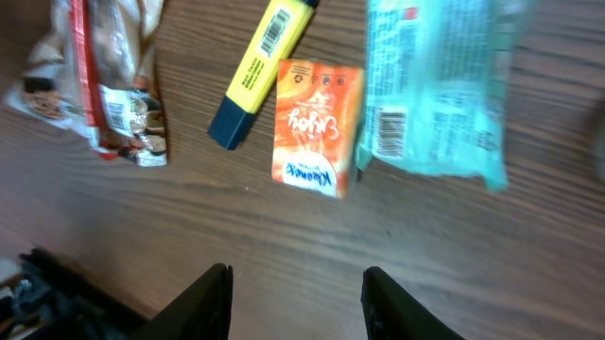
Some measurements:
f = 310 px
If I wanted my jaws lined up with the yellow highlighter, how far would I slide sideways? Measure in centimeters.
Left: 0.7 centimetres.
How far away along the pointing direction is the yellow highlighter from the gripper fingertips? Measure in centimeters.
12.7 centimetres.
